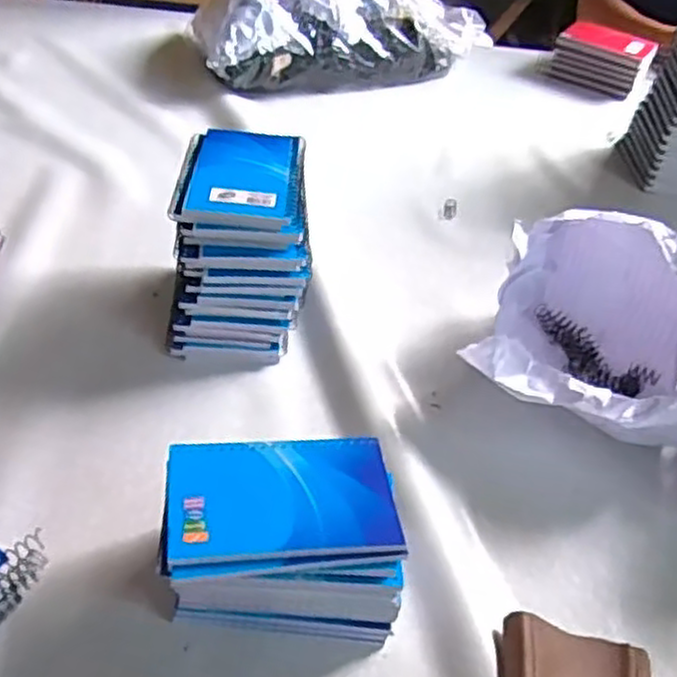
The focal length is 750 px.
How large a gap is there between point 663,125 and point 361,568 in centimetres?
74.4

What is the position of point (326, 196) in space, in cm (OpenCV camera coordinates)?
(-1.3, -15.6, 82.1)

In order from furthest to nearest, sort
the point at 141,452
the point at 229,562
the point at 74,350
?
1. the point at 74,350
2. the point at 141,452
3. the point at 229,562

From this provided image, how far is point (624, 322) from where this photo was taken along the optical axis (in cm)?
69.7

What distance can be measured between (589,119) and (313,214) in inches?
21.92

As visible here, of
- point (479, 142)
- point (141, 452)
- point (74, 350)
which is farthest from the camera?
point (479, 142)

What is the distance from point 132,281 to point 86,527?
11.02 inches

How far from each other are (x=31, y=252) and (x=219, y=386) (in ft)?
0.84

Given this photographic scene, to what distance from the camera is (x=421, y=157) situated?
3.127ft

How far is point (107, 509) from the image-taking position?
516 mm

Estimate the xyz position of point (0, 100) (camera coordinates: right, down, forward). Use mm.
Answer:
(-432, -304, 942)

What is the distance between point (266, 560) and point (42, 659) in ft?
0.48

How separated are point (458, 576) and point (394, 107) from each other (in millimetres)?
772

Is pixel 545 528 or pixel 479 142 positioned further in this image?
pixel 479 142

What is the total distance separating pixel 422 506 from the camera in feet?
1.76

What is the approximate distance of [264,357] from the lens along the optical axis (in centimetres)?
63.7

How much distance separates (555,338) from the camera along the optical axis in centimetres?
70.8

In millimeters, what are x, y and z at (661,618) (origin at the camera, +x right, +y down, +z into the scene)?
(212, 184, 507)

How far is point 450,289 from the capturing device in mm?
752

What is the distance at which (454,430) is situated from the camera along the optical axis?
61.1 centimetres

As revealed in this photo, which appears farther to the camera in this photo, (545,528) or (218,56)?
(218,56)

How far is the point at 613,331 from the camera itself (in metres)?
0.70

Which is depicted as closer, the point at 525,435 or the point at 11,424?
the point at 11,424
